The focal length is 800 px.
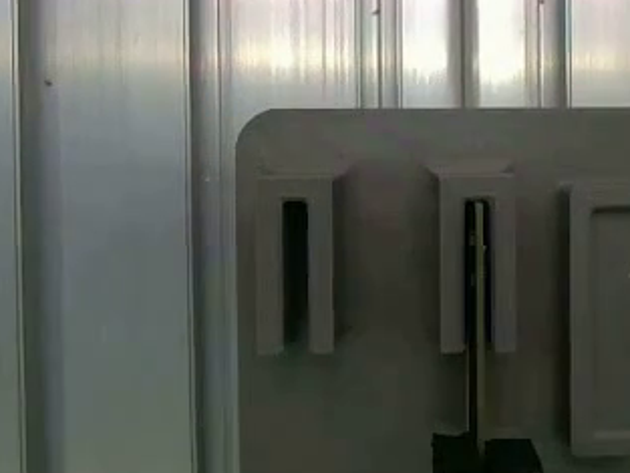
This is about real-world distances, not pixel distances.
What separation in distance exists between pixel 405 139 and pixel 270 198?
3.7cm

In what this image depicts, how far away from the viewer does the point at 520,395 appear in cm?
17.9

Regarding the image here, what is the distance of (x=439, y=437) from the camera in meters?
0.17

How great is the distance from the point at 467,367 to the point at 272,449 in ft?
0.17

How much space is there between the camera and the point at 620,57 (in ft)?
0.58

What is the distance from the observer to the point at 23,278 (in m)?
0.20

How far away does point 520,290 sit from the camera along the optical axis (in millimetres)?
177

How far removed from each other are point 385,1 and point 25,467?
5.46 inches

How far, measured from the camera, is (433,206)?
0.18 m

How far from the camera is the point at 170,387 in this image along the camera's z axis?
19.7 cm

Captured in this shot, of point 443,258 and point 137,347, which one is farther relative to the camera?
point 137,347

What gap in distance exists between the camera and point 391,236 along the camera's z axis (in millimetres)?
180

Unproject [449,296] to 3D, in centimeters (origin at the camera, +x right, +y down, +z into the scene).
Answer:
(2.8, 1.2, 16.5)

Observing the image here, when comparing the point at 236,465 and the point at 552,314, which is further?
the point at 236,465

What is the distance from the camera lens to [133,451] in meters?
0.20

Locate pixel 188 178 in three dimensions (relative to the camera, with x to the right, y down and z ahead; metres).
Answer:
(-0.029, -0.014, 0.192)

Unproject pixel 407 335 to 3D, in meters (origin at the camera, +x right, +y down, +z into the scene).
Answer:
(0.021, 0.022, 0.181)

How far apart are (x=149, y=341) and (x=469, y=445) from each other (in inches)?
3.19

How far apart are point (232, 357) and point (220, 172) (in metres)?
0.04

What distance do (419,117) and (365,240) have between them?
0.03m

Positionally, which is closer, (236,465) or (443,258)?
(443,258)
